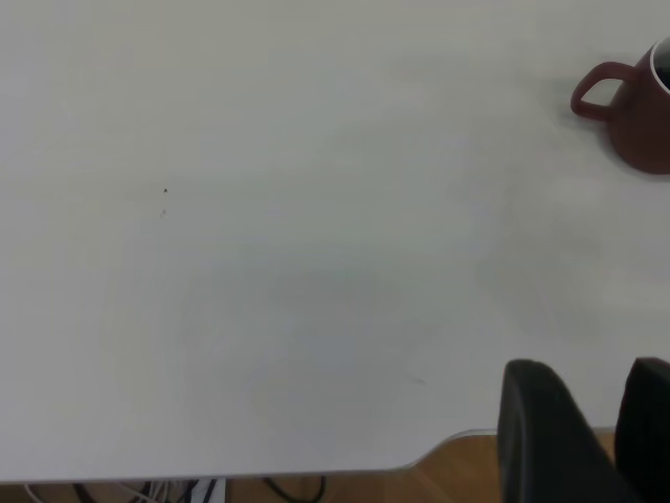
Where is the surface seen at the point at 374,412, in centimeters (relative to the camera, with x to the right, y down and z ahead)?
(2.3, 10.9, 45.8)

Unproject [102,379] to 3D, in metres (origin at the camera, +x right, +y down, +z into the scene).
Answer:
(-0.174, 0.087, 0.468)

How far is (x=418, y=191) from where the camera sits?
535 millimetres

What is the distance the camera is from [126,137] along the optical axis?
558 mm

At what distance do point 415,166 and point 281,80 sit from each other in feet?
0.491

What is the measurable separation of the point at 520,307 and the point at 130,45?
0.423 meters

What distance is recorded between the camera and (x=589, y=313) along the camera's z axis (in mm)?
490

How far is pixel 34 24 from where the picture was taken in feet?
2.011

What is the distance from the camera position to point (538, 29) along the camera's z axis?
0.611 metres

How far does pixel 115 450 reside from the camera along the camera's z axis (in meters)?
0.447

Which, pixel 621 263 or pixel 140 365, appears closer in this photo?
pixel 140 365

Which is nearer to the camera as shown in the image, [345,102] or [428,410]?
[428,410]

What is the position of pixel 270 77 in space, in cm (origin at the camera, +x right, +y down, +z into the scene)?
(-6.5, -16.6, 58.6)

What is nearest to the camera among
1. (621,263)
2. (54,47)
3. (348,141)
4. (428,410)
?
(428,410)

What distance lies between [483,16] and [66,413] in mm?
500

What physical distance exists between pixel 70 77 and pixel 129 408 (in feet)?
1.029

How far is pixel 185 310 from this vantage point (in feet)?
1.608

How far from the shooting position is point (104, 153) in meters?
0.550

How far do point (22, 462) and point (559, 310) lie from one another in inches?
15.74

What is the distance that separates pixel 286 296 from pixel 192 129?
0.179 m

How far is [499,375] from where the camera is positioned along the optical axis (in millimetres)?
468

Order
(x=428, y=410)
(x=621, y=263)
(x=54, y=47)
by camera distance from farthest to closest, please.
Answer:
1. (x=54, y=47)
2. (x=621, y=263)
3. (x=428, y=410)

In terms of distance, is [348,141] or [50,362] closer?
[50,362]
